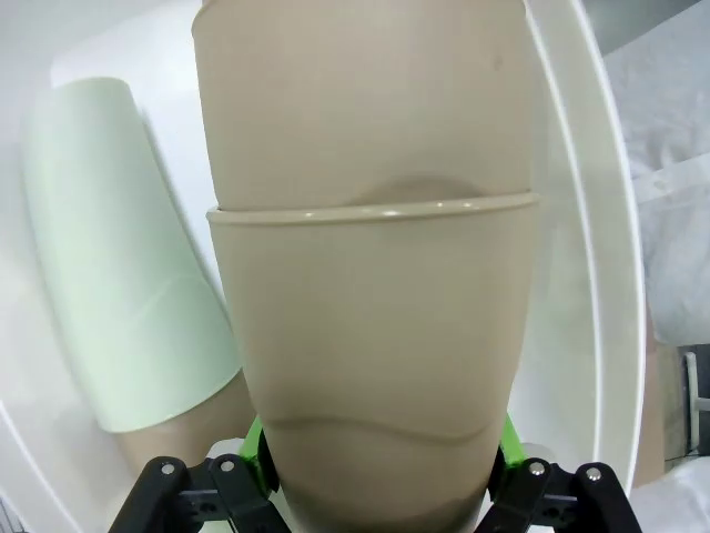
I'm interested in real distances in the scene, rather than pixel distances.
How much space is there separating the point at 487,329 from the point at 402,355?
0.02 m

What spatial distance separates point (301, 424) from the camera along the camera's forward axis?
0.08 metres

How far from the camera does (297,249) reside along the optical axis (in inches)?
2.25

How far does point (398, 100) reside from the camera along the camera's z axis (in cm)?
5.0

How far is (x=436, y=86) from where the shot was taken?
49 mm

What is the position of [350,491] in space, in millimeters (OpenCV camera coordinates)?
(-1, 48, 83)

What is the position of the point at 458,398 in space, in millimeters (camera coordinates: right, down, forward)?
(19, 22, 70)

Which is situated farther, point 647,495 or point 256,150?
point 647,495

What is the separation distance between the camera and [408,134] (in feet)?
0.17

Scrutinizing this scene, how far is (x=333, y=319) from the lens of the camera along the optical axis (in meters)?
0.06

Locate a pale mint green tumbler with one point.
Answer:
(123, 300)

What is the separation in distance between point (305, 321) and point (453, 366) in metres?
0.03

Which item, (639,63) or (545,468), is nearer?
(545,468)

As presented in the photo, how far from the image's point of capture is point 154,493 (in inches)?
2.94

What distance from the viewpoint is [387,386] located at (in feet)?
0.22

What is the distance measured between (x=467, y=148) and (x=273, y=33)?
1.27 inches

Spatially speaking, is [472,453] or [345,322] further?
[472,453]

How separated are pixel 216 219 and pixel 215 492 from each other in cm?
6.6
